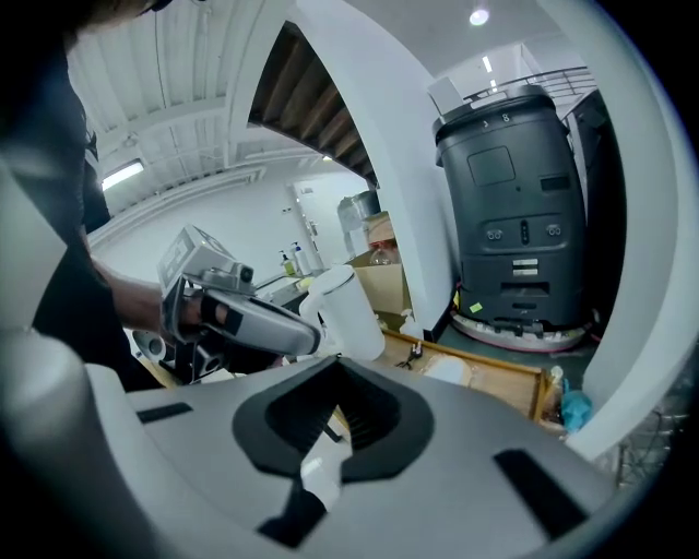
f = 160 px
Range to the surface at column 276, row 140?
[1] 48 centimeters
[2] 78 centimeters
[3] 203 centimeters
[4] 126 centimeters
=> 3
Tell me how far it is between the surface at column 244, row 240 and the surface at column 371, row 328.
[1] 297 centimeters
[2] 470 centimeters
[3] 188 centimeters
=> 1
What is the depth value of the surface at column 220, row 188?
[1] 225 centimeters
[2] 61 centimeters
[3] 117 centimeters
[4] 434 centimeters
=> 1
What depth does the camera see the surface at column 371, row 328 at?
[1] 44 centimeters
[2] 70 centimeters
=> 1
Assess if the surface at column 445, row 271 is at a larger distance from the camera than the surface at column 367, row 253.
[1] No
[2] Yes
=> 1
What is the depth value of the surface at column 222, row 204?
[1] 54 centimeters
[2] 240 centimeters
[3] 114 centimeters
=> 2
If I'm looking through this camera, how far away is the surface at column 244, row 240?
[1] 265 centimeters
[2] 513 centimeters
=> 1
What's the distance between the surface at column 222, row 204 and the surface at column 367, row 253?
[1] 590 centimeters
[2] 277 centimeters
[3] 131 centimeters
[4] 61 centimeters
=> 2
